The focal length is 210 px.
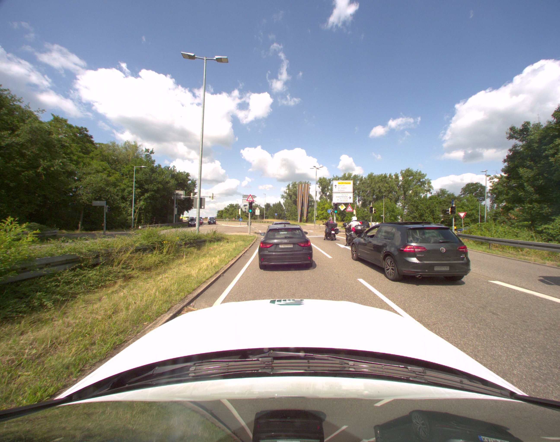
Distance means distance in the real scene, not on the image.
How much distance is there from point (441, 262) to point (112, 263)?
740 cm

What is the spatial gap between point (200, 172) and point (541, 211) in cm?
2563

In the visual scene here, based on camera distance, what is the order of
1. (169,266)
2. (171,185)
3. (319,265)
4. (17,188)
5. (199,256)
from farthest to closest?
1. (171,185)
2. (17,188)
3. (199,256)
4. (319,265)
5. (169,266)

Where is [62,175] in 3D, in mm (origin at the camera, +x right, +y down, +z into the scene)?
(-16547, -3265, 15672)

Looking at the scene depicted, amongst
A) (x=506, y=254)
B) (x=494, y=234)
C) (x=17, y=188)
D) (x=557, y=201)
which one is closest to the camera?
(x=506, y=254)

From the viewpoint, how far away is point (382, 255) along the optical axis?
589 cm

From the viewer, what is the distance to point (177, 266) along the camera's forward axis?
607cm

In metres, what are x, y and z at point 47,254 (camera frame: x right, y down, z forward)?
(-4.07, 0.58, 3.60)

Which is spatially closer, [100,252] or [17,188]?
[100,252]

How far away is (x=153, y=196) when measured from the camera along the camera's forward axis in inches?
1256

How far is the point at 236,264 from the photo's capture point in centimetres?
747

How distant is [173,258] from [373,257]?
6.85 m

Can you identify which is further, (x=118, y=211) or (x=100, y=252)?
(x=118, y=211)

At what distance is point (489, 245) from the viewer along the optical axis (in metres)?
11.4

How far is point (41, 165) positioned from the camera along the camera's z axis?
574 inches

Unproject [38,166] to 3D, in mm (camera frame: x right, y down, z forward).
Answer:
(-17026, -3636, 14553)

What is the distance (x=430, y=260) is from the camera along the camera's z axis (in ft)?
15.5

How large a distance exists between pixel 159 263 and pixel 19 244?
277 centimetres

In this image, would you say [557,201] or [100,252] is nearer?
[100,252]

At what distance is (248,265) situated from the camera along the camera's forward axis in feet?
23.7

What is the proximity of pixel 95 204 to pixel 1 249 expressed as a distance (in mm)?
22854

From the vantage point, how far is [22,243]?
10.7 feet

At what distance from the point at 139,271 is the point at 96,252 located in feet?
3.18
